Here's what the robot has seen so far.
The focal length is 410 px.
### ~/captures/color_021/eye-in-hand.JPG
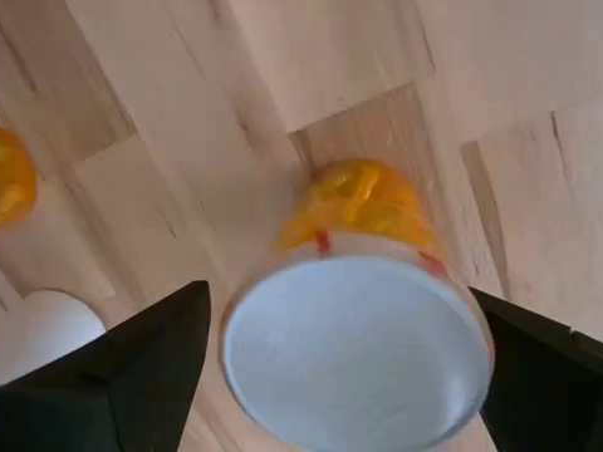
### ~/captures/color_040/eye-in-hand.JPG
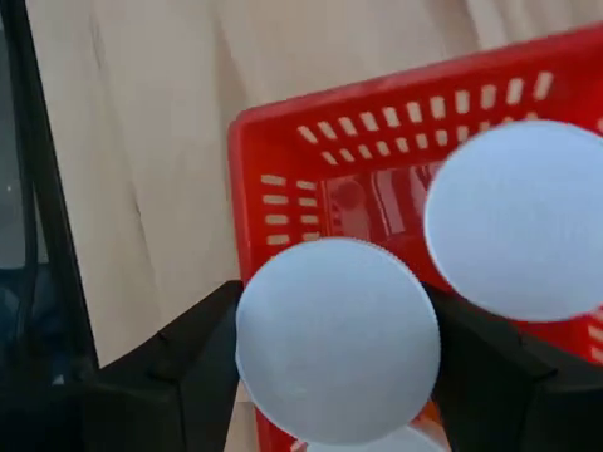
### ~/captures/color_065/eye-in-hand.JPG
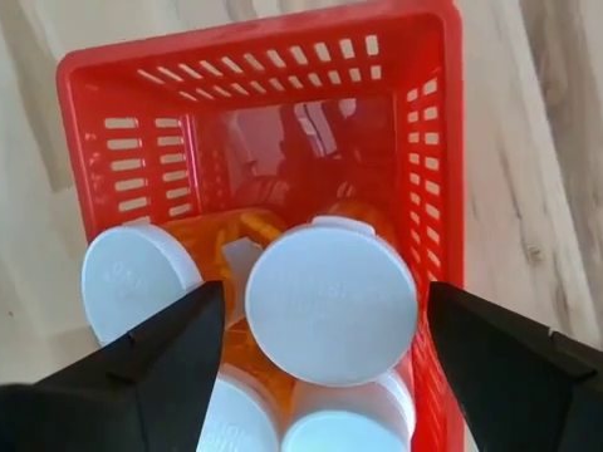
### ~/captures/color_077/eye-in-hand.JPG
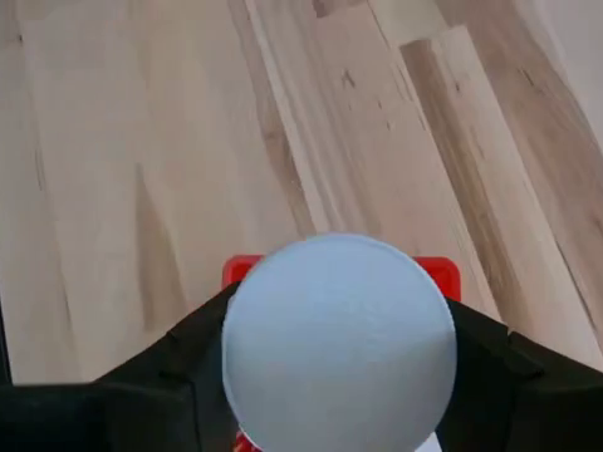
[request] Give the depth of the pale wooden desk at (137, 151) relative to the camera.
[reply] 28.2 centimeters
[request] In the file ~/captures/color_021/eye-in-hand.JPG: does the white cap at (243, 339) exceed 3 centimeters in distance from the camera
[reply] Yes
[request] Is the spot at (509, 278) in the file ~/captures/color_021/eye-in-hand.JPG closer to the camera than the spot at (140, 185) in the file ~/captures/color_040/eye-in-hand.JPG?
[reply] Yes
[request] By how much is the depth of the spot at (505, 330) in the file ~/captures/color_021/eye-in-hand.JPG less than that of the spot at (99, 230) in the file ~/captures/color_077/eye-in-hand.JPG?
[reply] 19.6 centimeters
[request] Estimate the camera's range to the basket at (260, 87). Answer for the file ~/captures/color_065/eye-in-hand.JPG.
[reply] 14.0 centimeters
